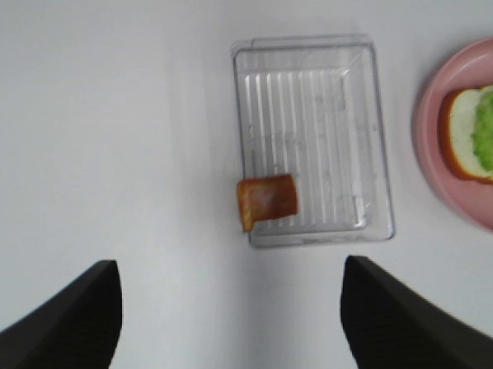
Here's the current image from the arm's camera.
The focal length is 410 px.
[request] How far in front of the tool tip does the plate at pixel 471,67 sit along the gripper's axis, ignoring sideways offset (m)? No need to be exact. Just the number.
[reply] 0.33
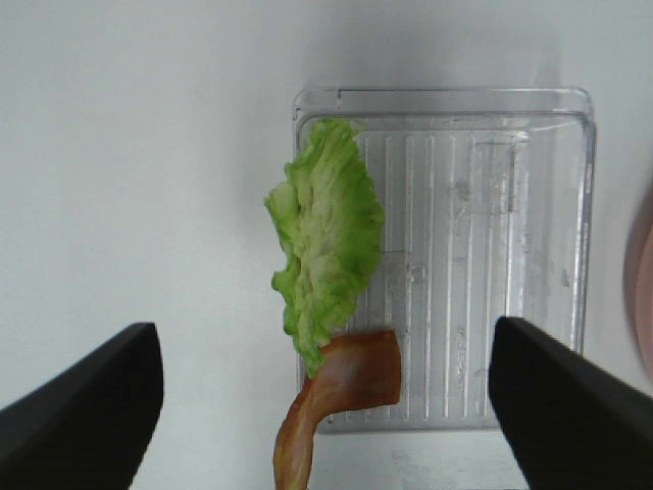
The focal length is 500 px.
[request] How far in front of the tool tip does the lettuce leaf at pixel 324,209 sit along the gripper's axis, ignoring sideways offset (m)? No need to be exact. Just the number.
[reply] 0.13
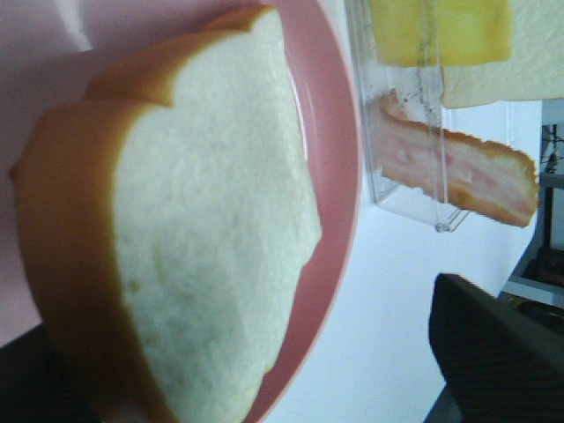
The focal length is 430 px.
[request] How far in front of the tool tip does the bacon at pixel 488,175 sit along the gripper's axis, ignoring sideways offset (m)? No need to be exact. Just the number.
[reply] 0.10
